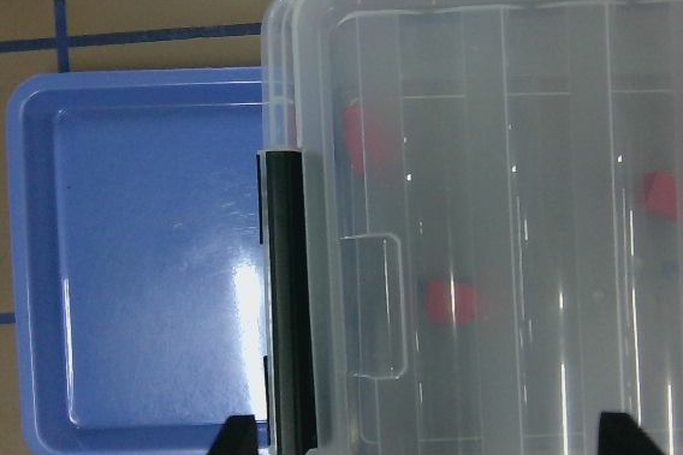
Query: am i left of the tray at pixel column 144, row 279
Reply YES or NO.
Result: NO.
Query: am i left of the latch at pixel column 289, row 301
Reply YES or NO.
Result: NO.
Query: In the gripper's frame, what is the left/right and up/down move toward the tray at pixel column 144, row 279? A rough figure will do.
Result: The gripper should go 23 cm left and 3 cm down.
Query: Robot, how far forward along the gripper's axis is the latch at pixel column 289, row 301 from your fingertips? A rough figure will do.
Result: Roughly 16 cm ahead of the tips.
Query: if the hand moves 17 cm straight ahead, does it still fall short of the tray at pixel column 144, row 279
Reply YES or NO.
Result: YES.
